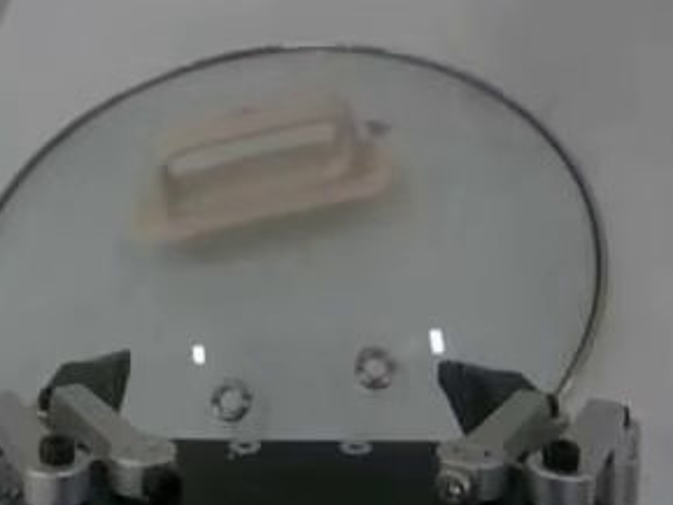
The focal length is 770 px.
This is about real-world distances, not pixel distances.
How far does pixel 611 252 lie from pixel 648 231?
20 millimetres

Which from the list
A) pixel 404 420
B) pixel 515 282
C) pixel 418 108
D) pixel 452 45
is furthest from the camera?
pixel 452 45

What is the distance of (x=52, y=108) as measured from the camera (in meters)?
0.429

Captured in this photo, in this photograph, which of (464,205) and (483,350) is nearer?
(483,350)

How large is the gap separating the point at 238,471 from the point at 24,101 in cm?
35.3

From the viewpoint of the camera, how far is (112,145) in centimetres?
39.1

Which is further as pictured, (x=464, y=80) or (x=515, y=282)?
(x=464, y=80)

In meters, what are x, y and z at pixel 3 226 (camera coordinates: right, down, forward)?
(-0.164, -0.012, 0.362)

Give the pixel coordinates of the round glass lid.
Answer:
(275, 257)

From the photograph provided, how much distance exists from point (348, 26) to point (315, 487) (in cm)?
35.4

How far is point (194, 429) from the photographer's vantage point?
0.925 ft

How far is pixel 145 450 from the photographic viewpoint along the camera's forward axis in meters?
0.153

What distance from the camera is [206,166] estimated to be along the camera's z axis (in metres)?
0.302

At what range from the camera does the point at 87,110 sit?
0.424 metres

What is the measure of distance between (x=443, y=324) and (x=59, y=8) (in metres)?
0.363

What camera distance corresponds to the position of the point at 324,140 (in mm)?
304

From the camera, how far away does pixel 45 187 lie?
375 mm

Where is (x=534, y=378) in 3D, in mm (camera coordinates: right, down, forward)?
(70, 44, 290)
